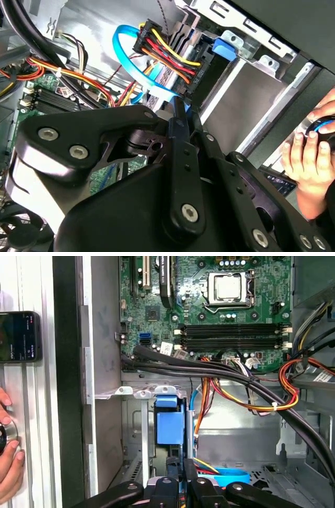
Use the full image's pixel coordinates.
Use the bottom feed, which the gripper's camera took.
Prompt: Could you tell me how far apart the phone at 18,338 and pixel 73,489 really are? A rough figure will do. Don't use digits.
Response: Twenty-eight centimetres

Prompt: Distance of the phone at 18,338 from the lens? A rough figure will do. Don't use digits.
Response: Thirty-three centimetres

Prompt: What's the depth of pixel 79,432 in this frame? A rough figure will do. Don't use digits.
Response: Sixteen centimetres

